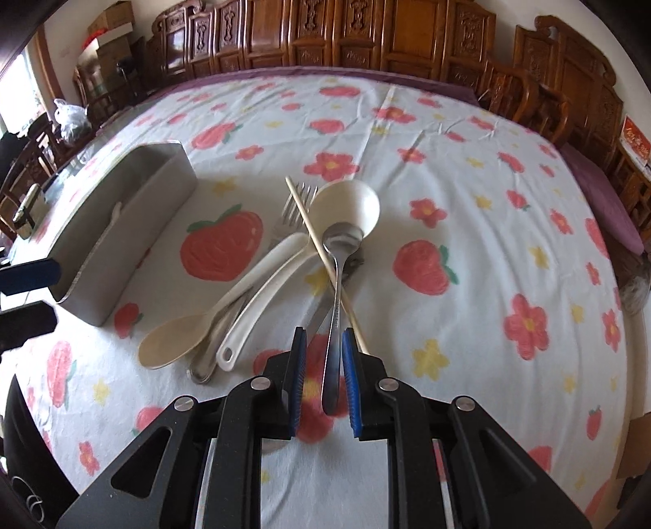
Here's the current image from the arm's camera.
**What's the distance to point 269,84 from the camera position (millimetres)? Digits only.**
432

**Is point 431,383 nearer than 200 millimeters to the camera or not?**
yes

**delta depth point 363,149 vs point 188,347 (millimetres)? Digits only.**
117

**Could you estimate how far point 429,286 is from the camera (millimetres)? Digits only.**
176

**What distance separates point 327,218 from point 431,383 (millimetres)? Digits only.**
145

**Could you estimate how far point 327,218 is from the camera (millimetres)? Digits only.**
197

